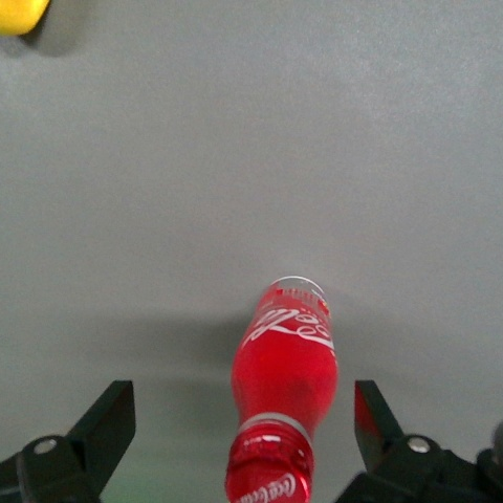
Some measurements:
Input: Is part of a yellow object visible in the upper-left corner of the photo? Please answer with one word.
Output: Yes
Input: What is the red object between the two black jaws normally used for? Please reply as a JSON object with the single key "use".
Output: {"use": "holding a beverage"}
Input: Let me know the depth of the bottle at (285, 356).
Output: 16.0 cm
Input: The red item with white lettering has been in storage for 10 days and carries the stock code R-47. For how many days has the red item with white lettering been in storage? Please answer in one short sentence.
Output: It has been in storage for 10 days.
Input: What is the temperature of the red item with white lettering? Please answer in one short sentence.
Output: Its temperature cannot be determined from the photo.
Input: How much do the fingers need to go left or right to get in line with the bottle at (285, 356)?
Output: 1.8 cm to the right
